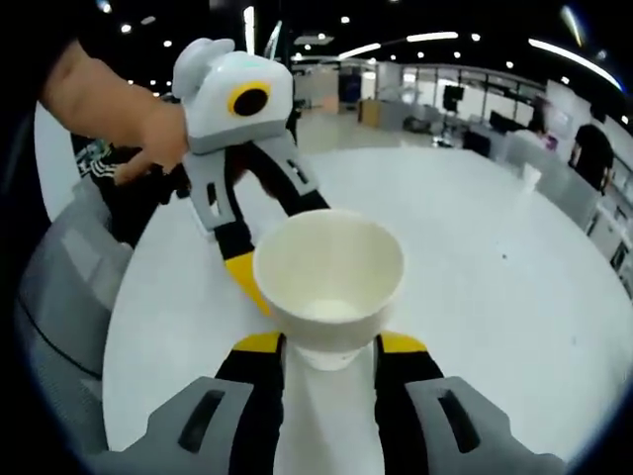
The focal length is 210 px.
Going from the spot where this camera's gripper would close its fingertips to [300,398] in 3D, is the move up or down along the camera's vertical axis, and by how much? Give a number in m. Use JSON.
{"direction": "down", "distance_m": 0.071}

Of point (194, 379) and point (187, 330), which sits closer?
point (194, 379)

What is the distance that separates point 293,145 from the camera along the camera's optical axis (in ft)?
0.519

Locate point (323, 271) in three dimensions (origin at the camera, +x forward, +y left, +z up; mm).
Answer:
(136, 2, -21)

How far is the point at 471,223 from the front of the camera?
12.14 inches

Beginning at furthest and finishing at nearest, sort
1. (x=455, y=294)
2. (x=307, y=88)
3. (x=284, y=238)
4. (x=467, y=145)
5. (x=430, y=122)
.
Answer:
1. (x=307, y=88)
2. (x=430, y=122)
3. (x=467, y=145)
4. (x=455, y=294)
5. (x=284, y=238)

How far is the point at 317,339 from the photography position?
0.077 m

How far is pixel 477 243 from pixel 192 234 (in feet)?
1.504

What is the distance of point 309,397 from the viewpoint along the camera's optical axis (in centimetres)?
13.2

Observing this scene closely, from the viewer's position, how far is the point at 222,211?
12.2 cm

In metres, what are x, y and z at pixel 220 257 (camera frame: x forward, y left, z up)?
(0.255, 0.144, -0.024)

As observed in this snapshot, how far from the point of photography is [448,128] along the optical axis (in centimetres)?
393.6

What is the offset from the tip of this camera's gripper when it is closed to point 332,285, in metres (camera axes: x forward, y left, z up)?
(0.012, 0.008, 0.025)

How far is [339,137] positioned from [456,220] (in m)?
4.253

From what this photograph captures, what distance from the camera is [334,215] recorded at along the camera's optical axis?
0.402 feet

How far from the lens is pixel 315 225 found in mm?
123

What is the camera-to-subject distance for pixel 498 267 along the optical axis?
22.7 centimetres

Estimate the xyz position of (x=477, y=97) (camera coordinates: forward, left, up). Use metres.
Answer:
(3.143, -3.590, 3.416)

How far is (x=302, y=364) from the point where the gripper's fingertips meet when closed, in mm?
66

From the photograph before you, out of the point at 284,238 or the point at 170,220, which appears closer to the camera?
the point at 284,238

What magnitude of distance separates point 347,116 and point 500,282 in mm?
6201

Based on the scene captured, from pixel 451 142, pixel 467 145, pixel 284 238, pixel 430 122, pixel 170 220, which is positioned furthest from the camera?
pixel 430 122

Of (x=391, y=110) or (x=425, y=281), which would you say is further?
(x=391, y=110)

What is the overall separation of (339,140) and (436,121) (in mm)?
2671

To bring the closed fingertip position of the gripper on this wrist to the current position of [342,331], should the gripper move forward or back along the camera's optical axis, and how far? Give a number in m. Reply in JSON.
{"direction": "back", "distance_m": 0.056}

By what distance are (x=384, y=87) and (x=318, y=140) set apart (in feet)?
8.721

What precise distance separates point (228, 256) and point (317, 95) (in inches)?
248.67
